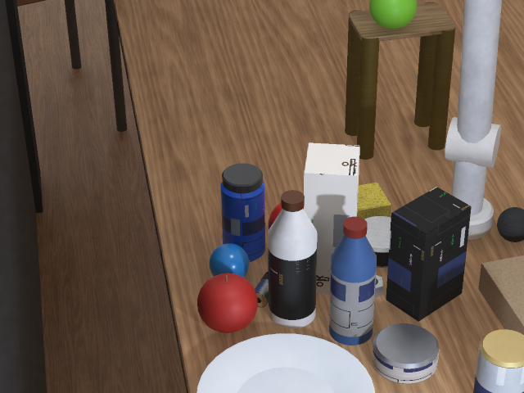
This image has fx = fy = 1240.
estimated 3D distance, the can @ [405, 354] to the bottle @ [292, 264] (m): 0.18
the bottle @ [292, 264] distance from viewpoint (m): 1.61
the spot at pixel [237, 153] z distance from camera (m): 2.02
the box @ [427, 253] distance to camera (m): 1.61
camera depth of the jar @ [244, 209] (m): 1.72
